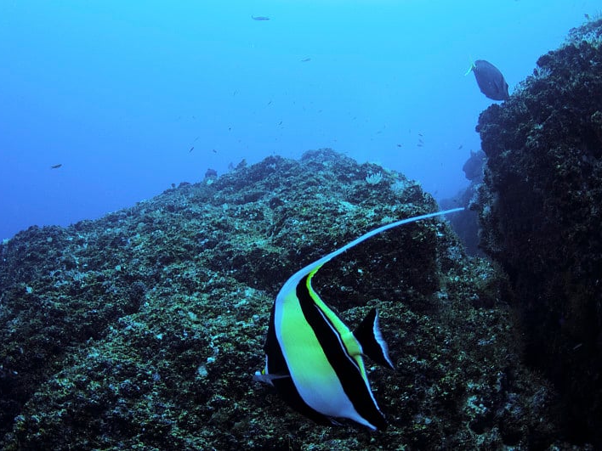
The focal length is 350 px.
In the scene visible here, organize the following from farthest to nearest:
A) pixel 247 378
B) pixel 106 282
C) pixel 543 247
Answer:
1. pixel 106 282
2. pixel 543 247
3. pixel 247 378

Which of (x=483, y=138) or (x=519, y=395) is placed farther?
(x=483, y=138)

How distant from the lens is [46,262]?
6557 millimetres

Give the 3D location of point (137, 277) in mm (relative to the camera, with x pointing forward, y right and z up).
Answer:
(4793, -2282, -721)

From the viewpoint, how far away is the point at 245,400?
2740mm

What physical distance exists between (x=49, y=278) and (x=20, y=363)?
1450mm

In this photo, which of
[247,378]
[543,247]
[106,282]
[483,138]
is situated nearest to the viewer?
[247,378]

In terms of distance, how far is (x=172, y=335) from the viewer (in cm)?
328

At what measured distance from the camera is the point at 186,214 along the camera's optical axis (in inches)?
306

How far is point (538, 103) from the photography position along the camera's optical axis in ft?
17.4

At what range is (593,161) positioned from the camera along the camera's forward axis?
320 centimetres

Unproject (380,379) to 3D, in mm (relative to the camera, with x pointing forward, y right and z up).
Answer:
(2730, 610, -1190)

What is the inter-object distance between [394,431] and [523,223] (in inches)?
108

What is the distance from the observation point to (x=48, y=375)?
12.0ft

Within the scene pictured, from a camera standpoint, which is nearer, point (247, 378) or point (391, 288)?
point (247, 378)

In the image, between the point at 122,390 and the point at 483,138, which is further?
the point at 483,138

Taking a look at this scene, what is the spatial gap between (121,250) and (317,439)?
4.53 m

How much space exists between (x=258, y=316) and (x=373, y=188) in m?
4.98

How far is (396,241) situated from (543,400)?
67.6 inches

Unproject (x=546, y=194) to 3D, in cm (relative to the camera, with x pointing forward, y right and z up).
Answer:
(352, 240, 30)

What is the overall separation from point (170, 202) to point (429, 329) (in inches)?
336

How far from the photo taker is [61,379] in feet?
10.2

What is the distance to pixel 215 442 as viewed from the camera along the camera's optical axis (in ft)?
8.30
